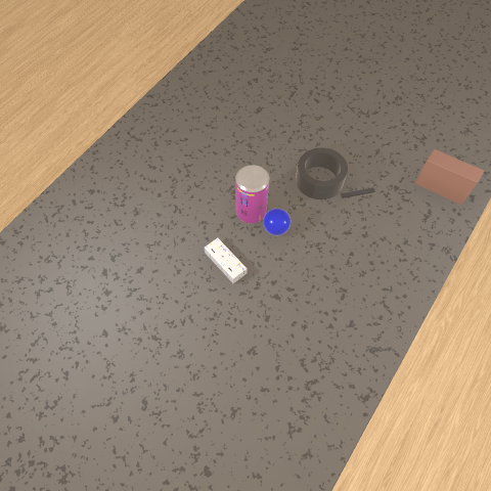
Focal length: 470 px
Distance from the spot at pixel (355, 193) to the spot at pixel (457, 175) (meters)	0.199
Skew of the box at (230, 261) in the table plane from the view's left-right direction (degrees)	50
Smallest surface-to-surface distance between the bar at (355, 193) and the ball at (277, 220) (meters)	0.138
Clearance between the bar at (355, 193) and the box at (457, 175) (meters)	0.091
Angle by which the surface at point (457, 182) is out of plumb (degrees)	0
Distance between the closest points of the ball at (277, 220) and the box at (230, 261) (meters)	0.087
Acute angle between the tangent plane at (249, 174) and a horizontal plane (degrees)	0
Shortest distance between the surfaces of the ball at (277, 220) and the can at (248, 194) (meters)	0.007
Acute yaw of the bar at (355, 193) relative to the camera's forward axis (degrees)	76
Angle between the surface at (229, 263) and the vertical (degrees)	89
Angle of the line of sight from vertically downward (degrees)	29
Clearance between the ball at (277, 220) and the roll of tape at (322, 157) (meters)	0.081
